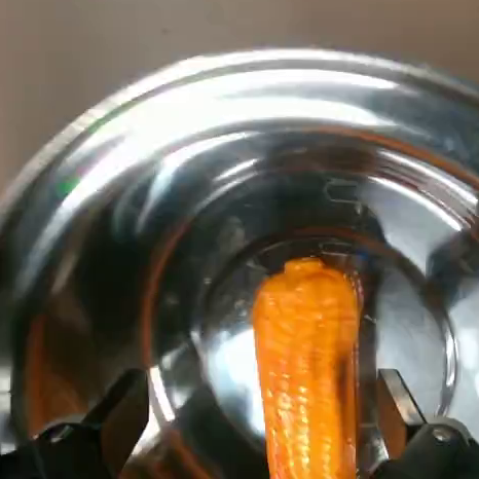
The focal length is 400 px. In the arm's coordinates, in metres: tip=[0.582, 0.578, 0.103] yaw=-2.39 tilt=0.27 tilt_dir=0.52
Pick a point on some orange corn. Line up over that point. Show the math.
Orange corn: at (304, 306)
Spot straight below the gripper: (281, 354)
Gap right in the image: about 0.011 m
Gap up in the image: about 0.022 m
Image right, in the arm's axes = (cos(yaw), sin(yaw)) = (cos(-2.39), sin(-2.39)) = (-0.731, -0.683)
Image up, in the arm's axes = (-sin(yaw), cos(yaw)) = (0.683, -0.731)
Move = gap right * image right + gap up * image up = 0.011 * (-0.731, -0.683) + 0.022 * (0.683, -0.731) = (0.007, -0.024) m
Target = tip + move = (0.582, 0.578) + (0.007, -0.024) = (0.589, 0.554) m
Distance to move = sqrt(0.007^2 + (-0.024)^2) = 0.025 m
Already lined up (within 0.02 m)? 0.025 >= 0.02, so no
